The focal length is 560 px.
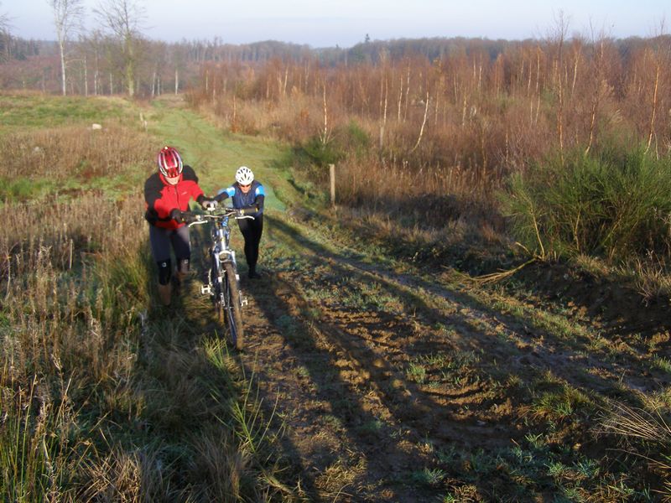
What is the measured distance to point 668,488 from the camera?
3.15 meters

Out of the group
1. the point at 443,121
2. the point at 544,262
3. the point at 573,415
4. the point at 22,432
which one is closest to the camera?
the point at 22,432

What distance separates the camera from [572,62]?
10.5 meters

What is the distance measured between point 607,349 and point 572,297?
1474 millimetres

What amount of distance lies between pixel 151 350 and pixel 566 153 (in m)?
6.35

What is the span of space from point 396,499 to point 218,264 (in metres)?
3.16

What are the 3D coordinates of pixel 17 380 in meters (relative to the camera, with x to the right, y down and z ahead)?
(-2.23, 0.90, 3.94)

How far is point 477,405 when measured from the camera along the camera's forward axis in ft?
14.6

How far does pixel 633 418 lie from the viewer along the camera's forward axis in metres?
3.82

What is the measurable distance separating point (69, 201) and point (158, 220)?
9310 millimetres

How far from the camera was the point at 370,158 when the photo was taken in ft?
53.7

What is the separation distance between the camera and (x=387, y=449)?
3.86m

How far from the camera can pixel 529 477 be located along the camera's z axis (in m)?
3.51

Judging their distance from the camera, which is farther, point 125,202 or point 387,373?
point 125,202

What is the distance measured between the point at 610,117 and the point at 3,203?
13742 millimetres

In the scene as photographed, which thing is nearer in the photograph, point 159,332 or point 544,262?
point 159,332

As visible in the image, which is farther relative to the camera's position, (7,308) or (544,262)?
(544,262)

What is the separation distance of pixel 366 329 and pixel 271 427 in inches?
83.6

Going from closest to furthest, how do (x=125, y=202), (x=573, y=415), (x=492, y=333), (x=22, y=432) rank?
(x=22, y=432) < (x=573, y=415) < (x=492, y=333) < (x=125, y=202)

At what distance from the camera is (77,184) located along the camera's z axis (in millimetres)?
15742

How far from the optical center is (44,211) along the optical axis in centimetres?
1201

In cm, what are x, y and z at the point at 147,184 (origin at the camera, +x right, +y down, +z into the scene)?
(-201, -72, 602)

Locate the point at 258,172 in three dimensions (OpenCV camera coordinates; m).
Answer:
(-2.58, -2.67, 18.92)
